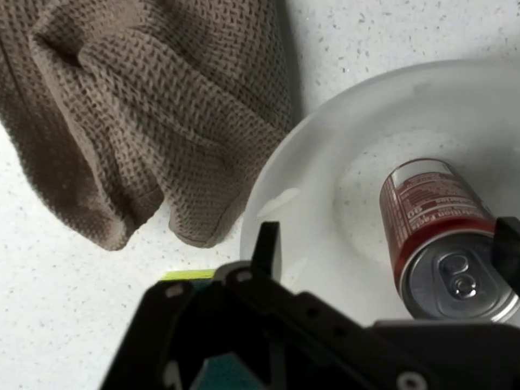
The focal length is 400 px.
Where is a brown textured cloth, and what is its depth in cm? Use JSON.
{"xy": [134, 85], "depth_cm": 18.2}
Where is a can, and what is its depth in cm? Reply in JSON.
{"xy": [437, 220], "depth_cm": 17.3}
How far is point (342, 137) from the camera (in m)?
0.244
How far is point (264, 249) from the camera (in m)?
0.133
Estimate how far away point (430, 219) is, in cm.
17.6
